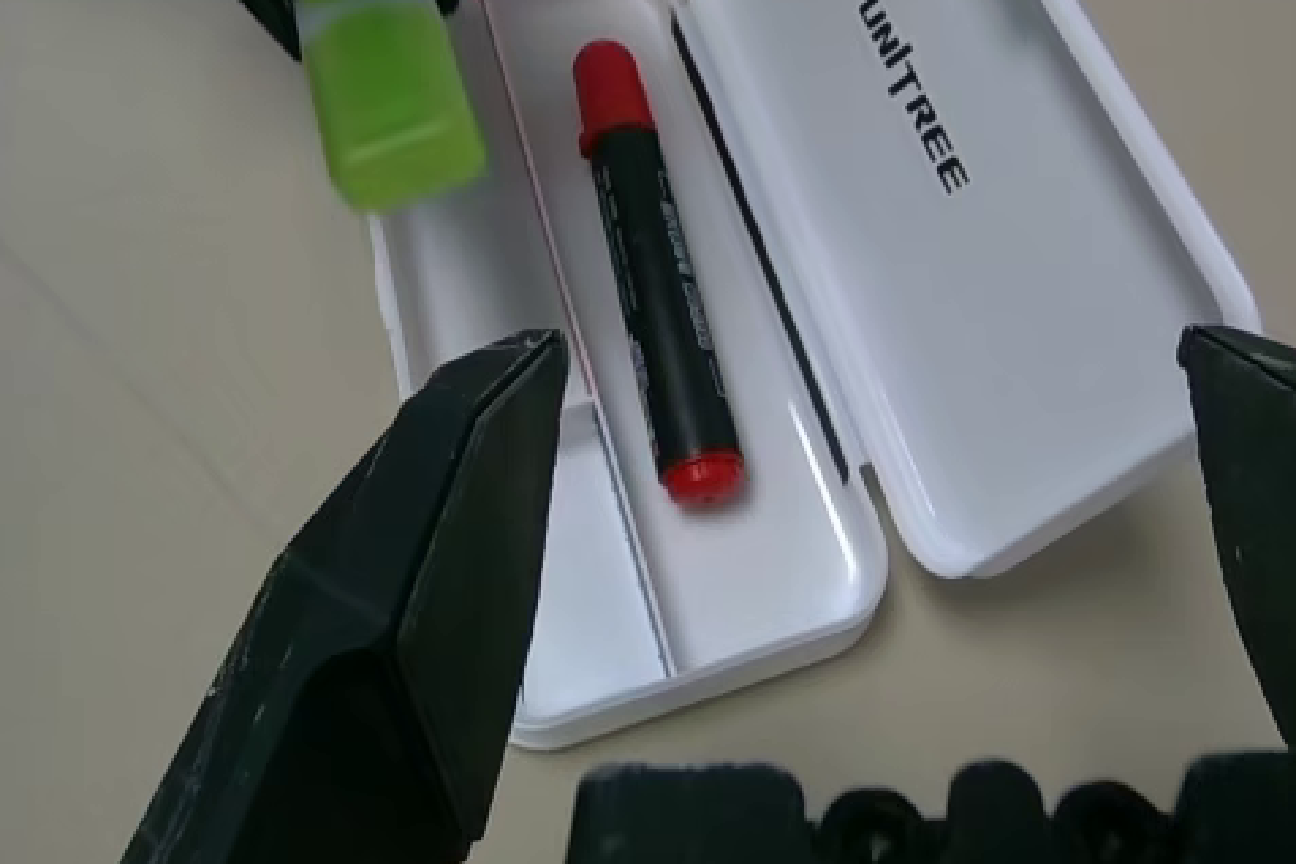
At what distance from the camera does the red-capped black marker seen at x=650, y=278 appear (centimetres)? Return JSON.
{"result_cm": 23.4}
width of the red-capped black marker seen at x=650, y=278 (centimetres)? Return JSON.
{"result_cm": 1.6}
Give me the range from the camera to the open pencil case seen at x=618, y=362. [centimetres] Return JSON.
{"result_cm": 23.2}
